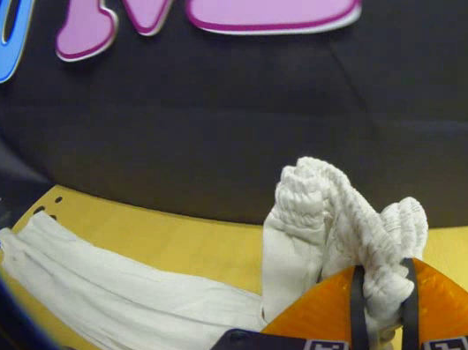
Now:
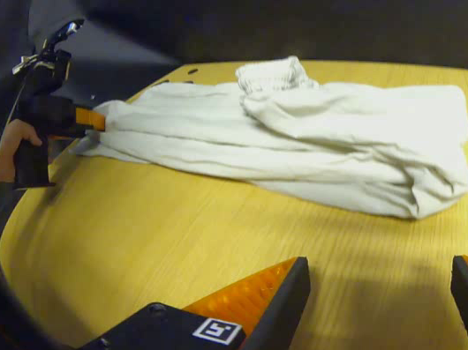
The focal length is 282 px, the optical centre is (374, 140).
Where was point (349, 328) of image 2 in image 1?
out of view
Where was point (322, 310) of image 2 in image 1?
out of view
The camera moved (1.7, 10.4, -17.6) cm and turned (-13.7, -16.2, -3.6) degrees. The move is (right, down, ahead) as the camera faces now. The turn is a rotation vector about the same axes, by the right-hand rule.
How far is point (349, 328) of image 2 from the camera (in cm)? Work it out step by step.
Same point in image 1: out of view, so can't triangulate
Depth by eye ~ 14.3 cm
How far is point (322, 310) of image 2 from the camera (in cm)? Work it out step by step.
Same point in image 1: out of view, so can't triangulate
Depth by eye ~ 15.4 cm
